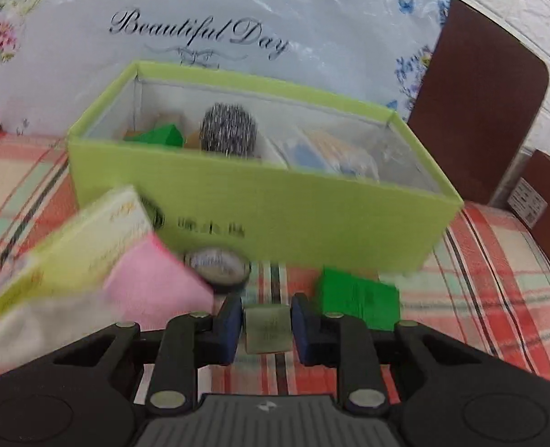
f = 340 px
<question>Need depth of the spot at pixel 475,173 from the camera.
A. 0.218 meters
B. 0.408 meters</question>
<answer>B</answer>
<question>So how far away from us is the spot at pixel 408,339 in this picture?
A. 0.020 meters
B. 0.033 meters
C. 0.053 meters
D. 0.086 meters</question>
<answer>D</answer>
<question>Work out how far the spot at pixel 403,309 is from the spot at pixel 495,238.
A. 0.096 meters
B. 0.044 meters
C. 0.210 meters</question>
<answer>C</answer>
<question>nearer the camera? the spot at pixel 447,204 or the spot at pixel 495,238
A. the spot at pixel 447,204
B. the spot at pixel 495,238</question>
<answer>A</answer>
